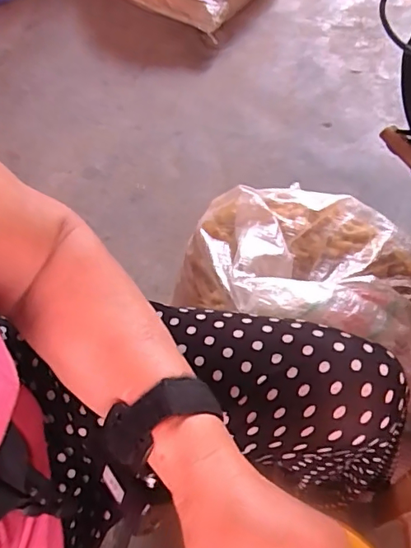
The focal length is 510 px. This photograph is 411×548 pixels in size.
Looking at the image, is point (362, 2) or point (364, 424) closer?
point (364, 424)

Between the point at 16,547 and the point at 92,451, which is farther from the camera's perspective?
the point at 92,451

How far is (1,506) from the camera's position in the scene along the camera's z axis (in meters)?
0.295

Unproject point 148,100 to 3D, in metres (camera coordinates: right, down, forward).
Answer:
(-0.120, -0.379, 1.193)

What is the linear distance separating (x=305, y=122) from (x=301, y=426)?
2.934 ft

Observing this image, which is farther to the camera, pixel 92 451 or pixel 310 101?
pixel 310 101

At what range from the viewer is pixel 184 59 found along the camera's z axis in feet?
4.292

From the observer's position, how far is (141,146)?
114.0 centimetres

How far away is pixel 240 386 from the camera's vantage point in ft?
1.184

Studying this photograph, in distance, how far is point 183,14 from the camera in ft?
4.047

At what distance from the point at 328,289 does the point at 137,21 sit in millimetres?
997

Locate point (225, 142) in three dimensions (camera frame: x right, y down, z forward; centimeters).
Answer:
(4.8, -27.6, 112.5)

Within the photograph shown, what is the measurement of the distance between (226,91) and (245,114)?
7.6cm

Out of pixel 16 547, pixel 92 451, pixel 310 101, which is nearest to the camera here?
pixel 16 547

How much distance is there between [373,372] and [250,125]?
0.878m

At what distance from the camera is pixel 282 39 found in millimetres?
1252

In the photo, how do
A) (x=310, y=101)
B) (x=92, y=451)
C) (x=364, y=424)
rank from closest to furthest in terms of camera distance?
(x=364, y=424) < (x=92, y=451) < (x=310, y=101)

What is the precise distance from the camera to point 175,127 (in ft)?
3.756

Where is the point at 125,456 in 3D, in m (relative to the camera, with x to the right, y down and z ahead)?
(-0.045, 0.105, 0.290)

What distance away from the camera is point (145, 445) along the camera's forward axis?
284 mm

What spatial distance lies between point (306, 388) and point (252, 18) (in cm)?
119.8

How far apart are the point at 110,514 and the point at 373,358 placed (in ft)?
0.763

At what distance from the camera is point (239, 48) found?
49.37 inches
